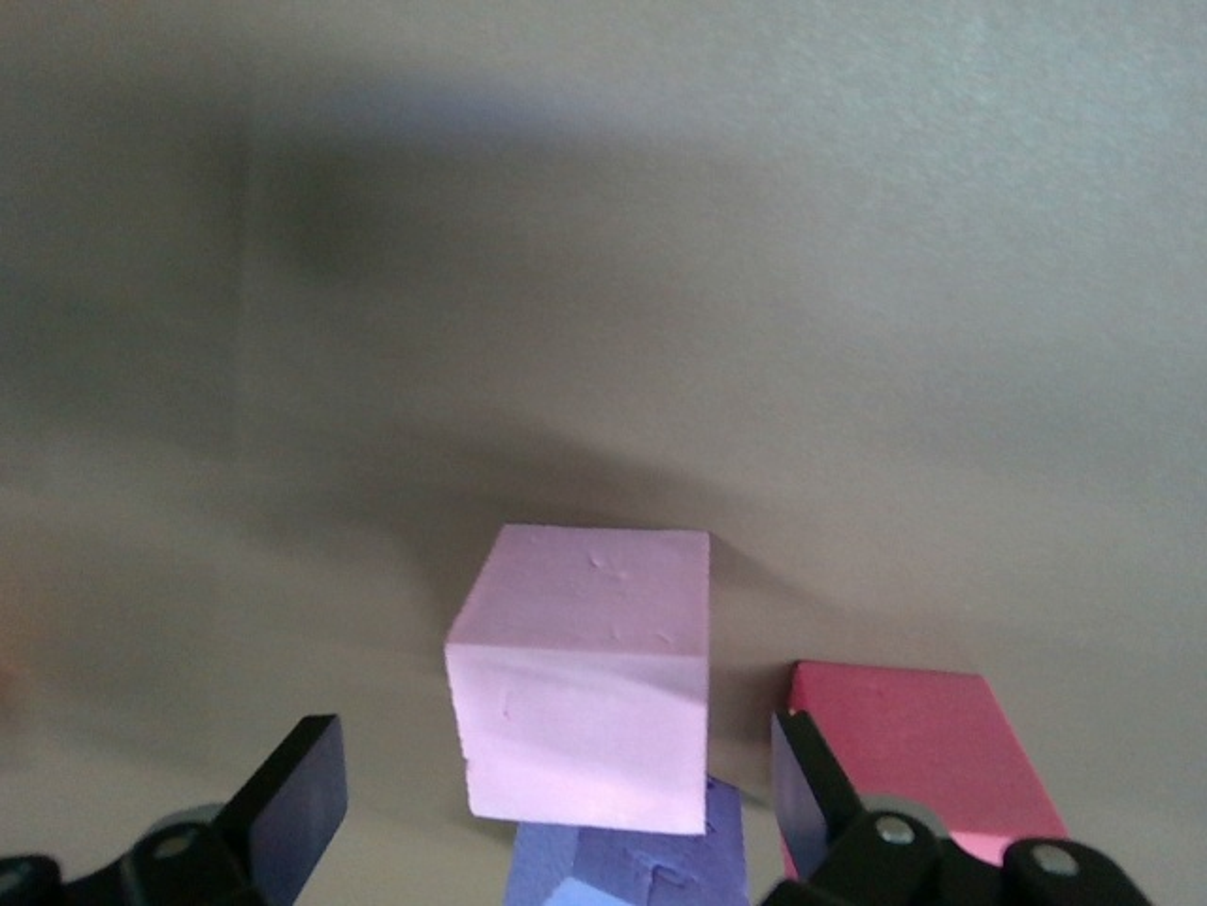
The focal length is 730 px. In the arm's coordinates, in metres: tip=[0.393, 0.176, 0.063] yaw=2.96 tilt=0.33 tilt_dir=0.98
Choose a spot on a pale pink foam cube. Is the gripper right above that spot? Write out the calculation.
Pale pink foam cube: pixel (576, 650)
Spot straight below the gripper: (568, 686)
Offset right in the image: about 0.002 m
Offset up in the image: about 0.010 m
Image right, in the arm's axes = (cos(yaw), sin(yaw)) = (cos(2.96), sin(2.96)) = (-0.984, 0.181)
Image up, in the arm's axes = (-sin(yaw), cos(yaw)) = (-0.181, -0.984)
Move = offset right * image right + offset up * image up = 0.002 * (-0.984, 0.181) + 0.010 * (-0.181, -0.984) = (-0.004, -0.009) m
Goal = tip + move = (0.393, 0.176) + (-0.004, -0.009) = (0.389, 0.167) m
Length of the move = sqrt((-0.004)^2 + (-0.009)^2) = 0.010 m
Lined up (within 0.02 m)? 0.010 < 0.02, so yes
